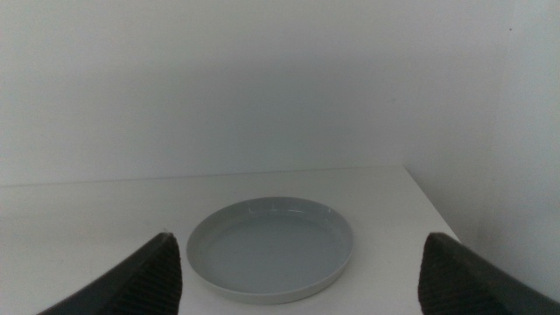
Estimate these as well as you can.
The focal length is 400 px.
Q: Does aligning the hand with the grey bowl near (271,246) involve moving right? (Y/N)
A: N
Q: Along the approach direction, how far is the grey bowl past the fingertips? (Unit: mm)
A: 296 millimetres
